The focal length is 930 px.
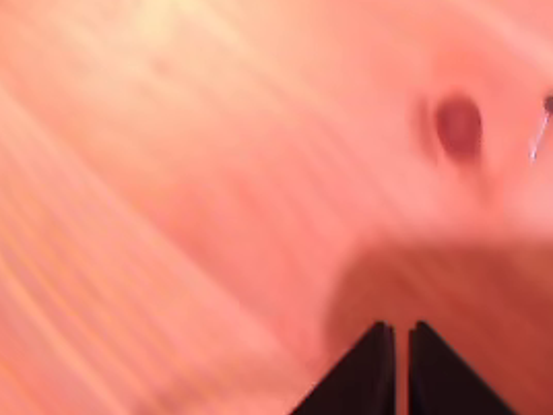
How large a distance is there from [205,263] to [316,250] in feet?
0.094

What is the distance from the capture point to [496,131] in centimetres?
20.5

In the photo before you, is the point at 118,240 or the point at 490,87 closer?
the point at 490,87

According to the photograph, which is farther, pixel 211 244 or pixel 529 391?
pixel 211 244

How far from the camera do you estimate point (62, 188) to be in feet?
0.824

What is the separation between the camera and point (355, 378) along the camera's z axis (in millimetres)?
112

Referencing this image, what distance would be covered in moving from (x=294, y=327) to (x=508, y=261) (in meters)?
0.051

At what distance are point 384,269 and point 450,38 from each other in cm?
5.7

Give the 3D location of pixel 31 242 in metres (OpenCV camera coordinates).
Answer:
(-0.062, 0.009, 0.251)

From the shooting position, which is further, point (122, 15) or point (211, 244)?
point (122, 15)

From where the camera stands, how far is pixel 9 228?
0.255 metres

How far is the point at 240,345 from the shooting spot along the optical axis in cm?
21.9

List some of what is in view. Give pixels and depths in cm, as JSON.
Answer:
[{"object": "dark pin", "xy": [547, 110], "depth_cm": 20.0}]

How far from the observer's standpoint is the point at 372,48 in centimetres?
22.3

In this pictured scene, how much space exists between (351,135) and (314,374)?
0.056 metres

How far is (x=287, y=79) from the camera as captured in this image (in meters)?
0.231

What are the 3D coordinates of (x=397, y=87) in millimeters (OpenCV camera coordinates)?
(28, -28, 217)

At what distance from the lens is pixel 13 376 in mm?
243
